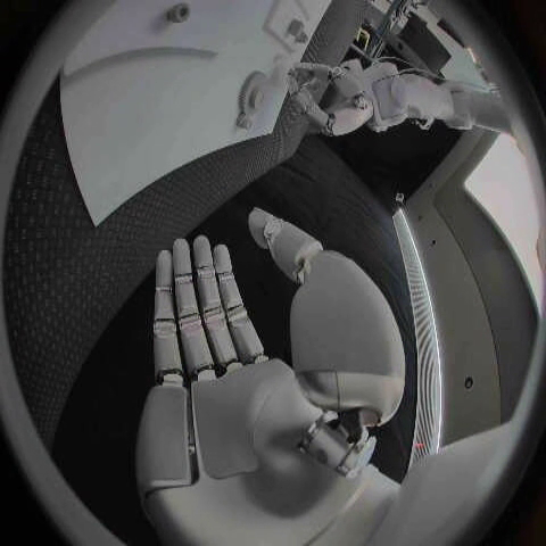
[request] Looking at this photo, would you say the spot at pixel (213, 113) is nearer to the camera than the spot at pixel (306, 175)?
[reply] yes
[request] Looking at this photo, would you say the spot at pixel (171, 121) is nearer to the camera than the spot at pixel (181, 182)?
[reply] yes
[request] Looking at this photo, would you say the spot at pixel (208, 164) is nearer to the camera than the spot at pixel (221, 120)?
[reply] no
[request] please estimate depth for the spot at pixel (289, 140)
Use meters. Use a full sentence.
[reply] Relative to the camera, the spot at pixel (289, 140) sits at a depth of 0.504 metres.
[request] Determine the distance from the spot at pixel (171, 121) to the spot at pixel (213, 113). Use meters. Use a full sentence.
[reply] The Euclidean distance from the spot at pixel (171, 121) to the spot at pixel (213, 113) measures 0.063 metres.
